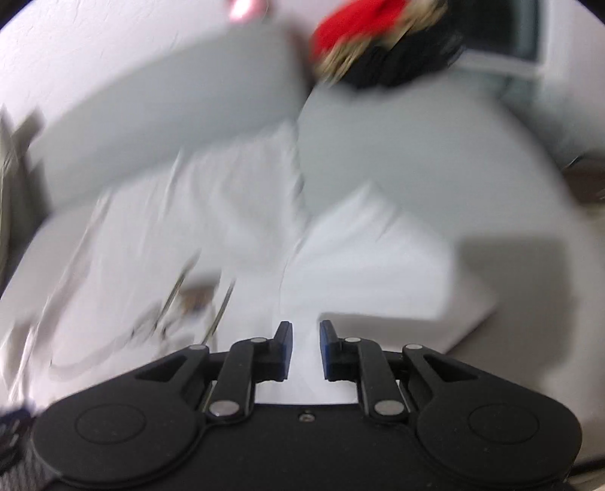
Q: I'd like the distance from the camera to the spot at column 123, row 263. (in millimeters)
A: About 321 millimeters.
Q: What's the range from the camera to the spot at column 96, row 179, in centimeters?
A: About 49.8 centimeters.
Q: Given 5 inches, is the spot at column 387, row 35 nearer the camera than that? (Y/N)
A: N.
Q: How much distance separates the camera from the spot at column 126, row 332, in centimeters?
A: About 24.3 centimeters.
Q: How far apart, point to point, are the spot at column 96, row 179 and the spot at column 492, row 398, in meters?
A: About 0.739 meters.
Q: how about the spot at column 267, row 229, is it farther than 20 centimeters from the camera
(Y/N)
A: Y.
